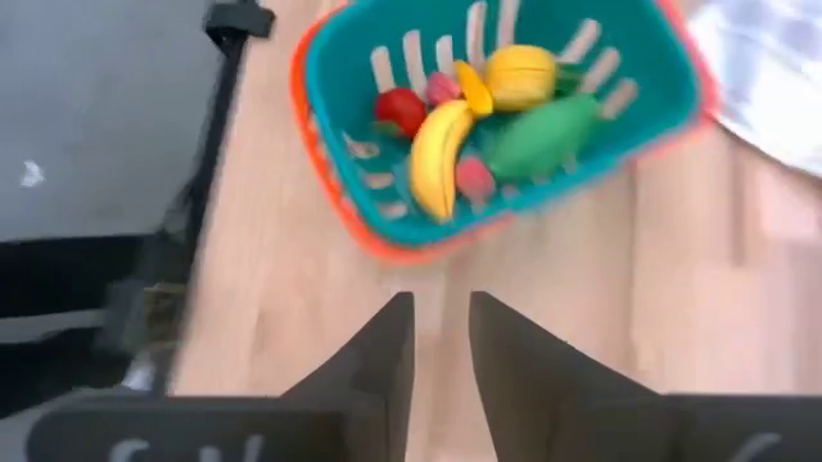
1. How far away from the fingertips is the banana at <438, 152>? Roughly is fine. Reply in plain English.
roughly 21 cm
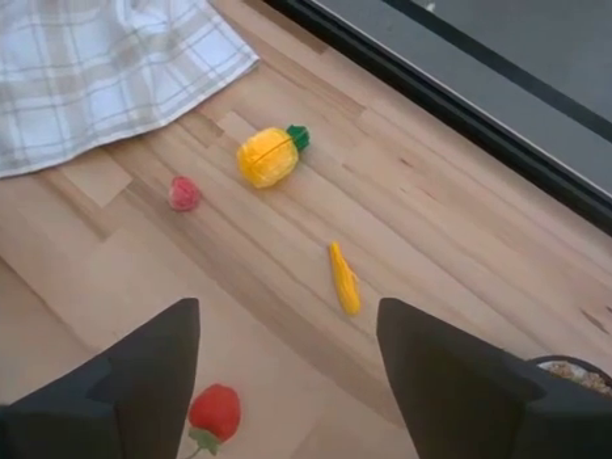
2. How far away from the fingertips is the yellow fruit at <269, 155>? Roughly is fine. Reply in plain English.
roughly 28 cm
